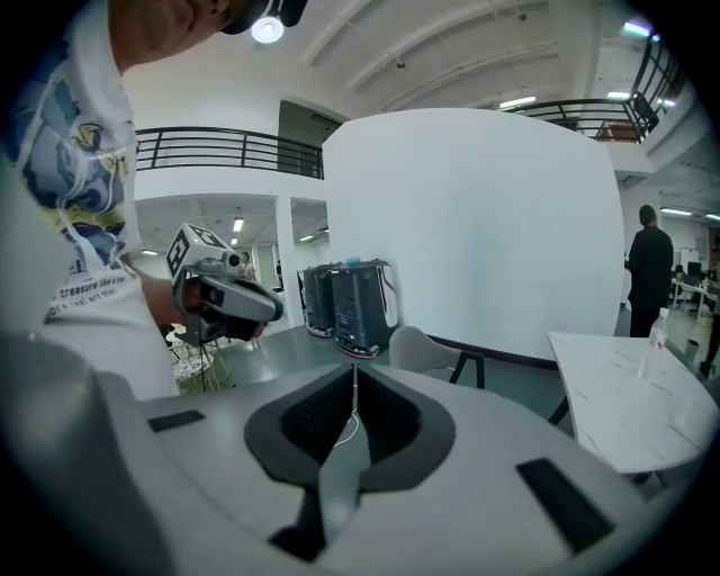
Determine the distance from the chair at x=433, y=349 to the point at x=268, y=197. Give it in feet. 10.7
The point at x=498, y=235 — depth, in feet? 4.3
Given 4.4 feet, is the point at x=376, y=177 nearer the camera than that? No.
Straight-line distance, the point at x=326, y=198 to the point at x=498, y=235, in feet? 9.8
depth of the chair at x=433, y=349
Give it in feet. 2.6
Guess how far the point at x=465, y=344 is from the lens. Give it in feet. 5.5
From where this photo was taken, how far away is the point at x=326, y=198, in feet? 10.4
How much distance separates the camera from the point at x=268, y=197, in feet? 8.6
